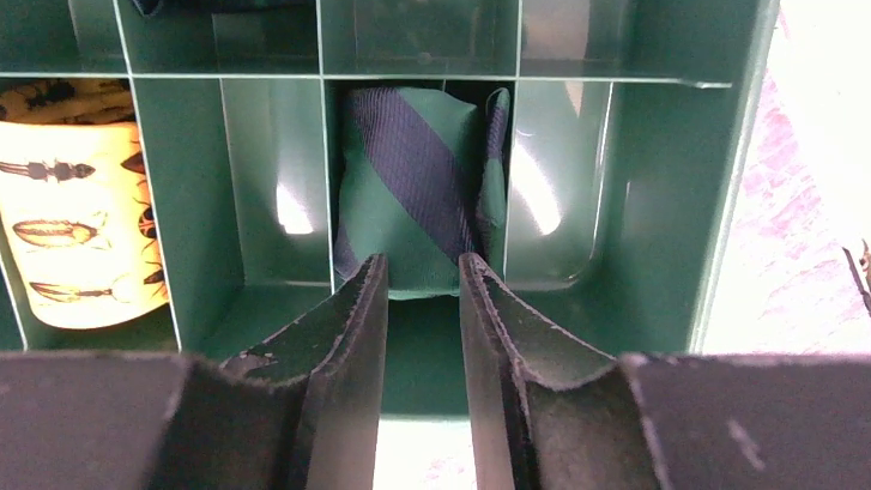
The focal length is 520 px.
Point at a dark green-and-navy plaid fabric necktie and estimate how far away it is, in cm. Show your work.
Location: (422, 189)
Edge pixels: (416, 297), (426, 89)
Apparent size = sqrt((426 - 416)^2 + (297 - 89)^2) = 208 px
Real size: about 6.4 cm
Distance = focal length * real size / apparent size = 520 * 6.4 / 208 = 16.0 cm
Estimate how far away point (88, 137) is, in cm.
15.9
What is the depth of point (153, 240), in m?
0.181
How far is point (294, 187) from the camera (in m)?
0.240
